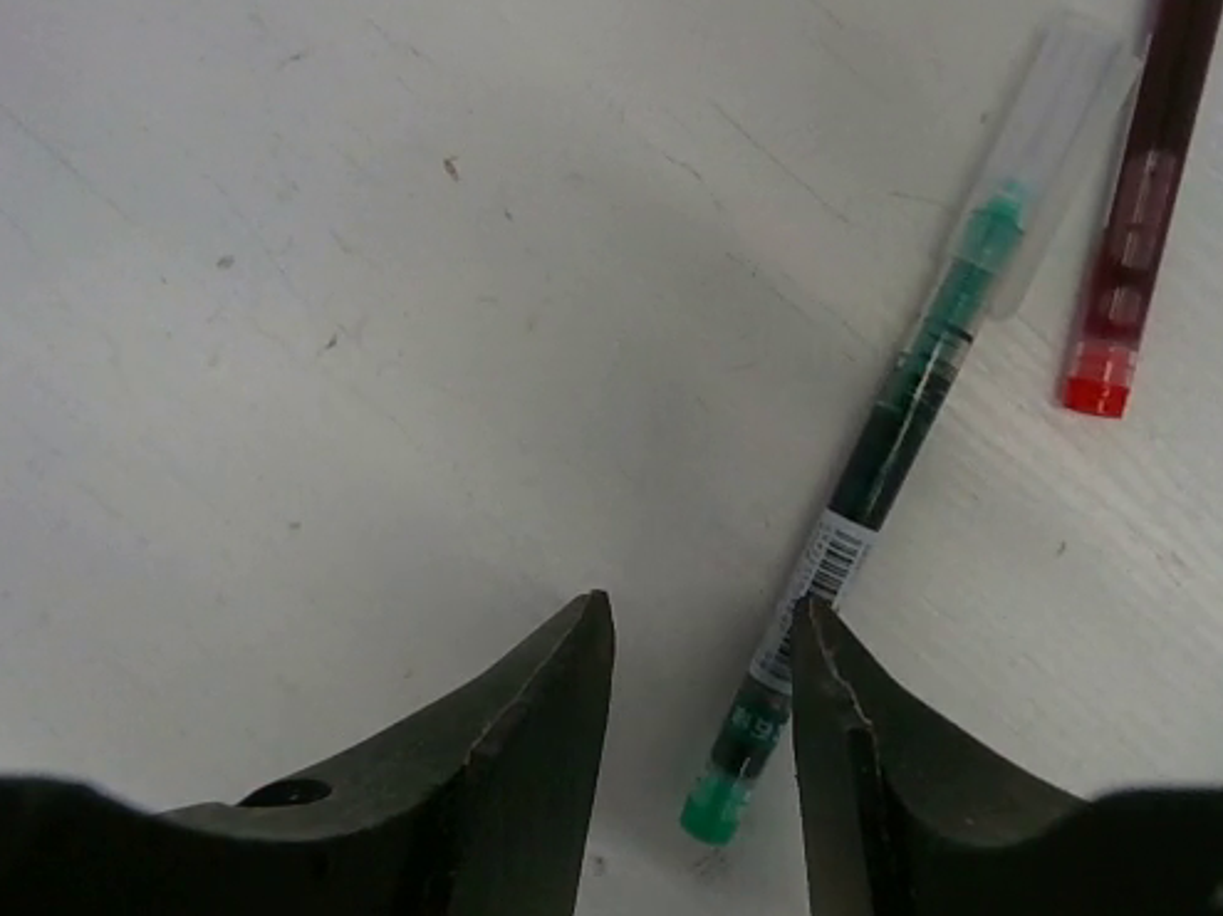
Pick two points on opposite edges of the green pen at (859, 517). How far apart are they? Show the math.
Physical size ≈ 14.4 cm
Endpoints: (699, 839), (1103, 31)
Apparent size = √((1103 - 699)² + (839 - 31)²) = 903 px
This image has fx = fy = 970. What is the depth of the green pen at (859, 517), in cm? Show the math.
Depth = focal length · physical size / apparent size = 970 · 14.4 / 903 = 15.5 cm
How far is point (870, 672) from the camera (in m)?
0.113
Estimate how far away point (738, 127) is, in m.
0.156
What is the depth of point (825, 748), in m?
0.101
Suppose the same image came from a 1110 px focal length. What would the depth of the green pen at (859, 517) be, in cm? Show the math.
Depth = focal length · physical size / apparent size = 1110 · 14.4 / 903 = 17.7 cm
